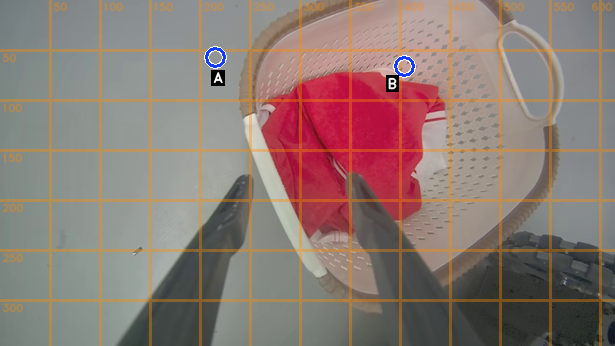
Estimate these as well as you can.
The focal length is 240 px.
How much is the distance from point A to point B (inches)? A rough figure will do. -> roughly 10 in
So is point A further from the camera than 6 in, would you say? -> yes
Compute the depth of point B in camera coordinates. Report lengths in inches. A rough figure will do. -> roughly 12 in
